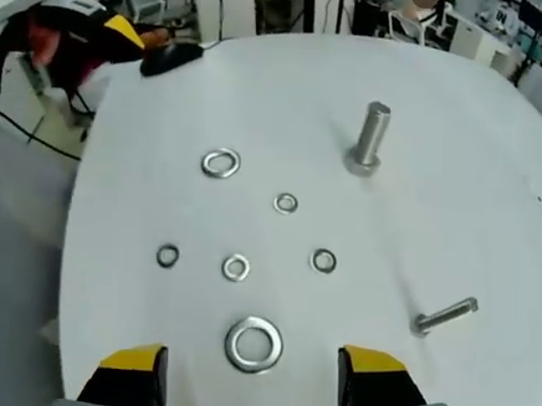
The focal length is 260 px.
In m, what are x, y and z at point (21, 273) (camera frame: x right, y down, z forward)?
(-0.209, 0.053, 0.142)

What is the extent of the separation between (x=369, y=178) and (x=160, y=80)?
320mm

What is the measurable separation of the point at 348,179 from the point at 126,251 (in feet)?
0.635

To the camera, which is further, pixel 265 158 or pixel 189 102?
pixel 189 102

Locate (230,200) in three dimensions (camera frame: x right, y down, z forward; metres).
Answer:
(-0.032, -0.002, 0.208)

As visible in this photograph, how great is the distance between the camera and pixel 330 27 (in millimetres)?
1720

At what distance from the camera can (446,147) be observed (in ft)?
0.886

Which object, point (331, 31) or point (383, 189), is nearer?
point (383, 189)

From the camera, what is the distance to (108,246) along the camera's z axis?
0.180 metres

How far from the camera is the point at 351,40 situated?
0.469 meters

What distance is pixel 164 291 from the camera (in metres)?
0.161

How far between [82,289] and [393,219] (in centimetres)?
25.5

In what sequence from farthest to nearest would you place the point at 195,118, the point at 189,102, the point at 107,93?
the point at 107,93
the point at 189,102
the point at 195,118

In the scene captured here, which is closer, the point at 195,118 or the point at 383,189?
the point at 383,189

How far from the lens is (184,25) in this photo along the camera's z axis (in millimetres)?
2195

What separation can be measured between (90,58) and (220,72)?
19.6cm

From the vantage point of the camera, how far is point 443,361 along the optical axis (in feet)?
0.437

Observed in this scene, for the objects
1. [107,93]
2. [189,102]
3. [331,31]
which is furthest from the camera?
[331,31]

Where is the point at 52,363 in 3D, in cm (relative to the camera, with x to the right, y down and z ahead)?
(-16.9, 12.1, 12.3)

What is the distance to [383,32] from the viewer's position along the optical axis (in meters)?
1.712

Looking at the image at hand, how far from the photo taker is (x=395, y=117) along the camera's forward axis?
29.4 cm

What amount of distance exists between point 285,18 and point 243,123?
8.396ft

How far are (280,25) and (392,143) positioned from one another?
2.551 m
